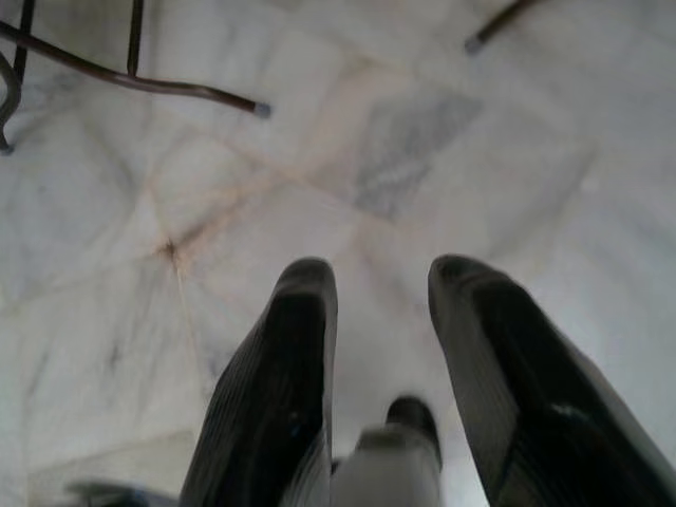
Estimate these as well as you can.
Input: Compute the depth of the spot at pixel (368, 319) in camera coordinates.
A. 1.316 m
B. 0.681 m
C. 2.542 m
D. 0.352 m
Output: B
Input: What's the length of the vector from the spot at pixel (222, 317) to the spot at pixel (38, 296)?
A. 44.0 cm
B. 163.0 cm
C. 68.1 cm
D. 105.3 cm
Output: A
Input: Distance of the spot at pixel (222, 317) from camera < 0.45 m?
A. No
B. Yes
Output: A
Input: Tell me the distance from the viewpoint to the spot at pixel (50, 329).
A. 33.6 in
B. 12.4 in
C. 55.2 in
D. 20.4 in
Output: A
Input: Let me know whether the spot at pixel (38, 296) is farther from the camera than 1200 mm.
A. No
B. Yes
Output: A
